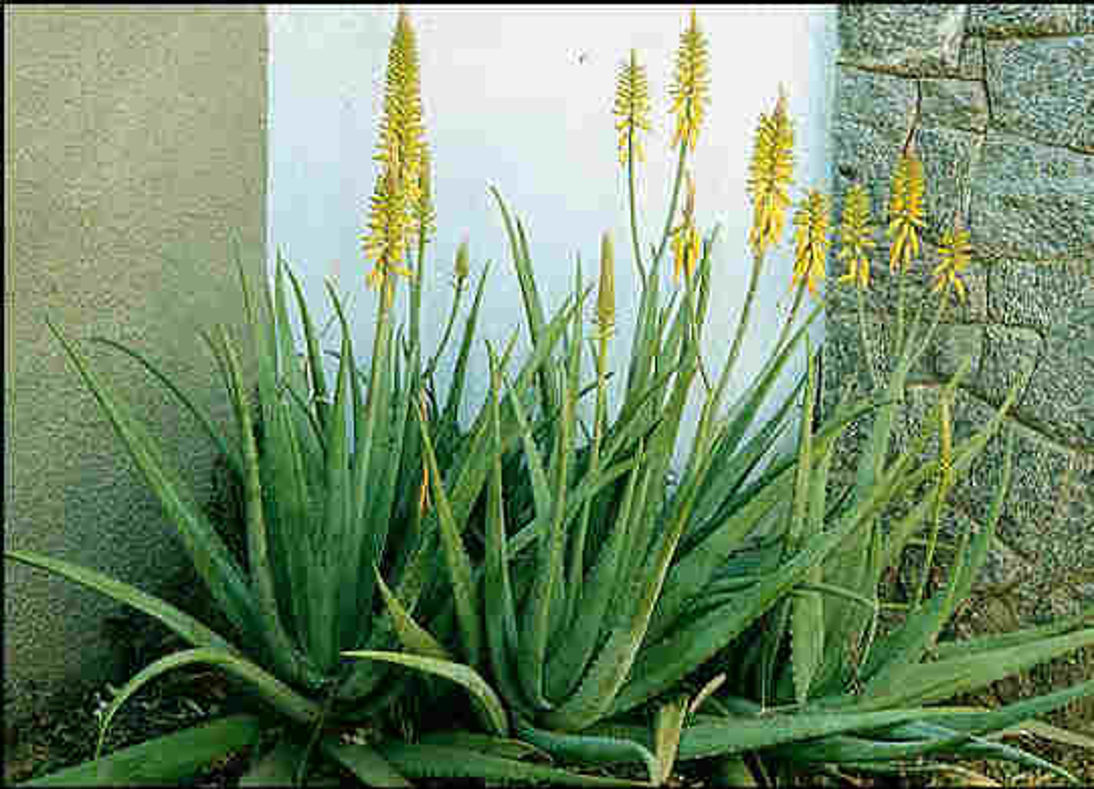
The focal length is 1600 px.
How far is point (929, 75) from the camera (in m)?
2.795
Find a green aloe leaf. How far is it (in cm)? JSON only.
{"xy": [257, 529], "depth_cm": 207.8}
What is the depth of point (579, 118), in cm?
303.7
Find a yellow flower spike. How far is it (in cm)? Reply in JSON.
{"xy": [397, 160], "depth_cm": 209.7}
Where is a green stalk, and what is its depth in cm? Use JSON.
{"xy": [943, 470], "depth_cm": 231.0}
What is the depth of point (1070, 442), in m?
2.644
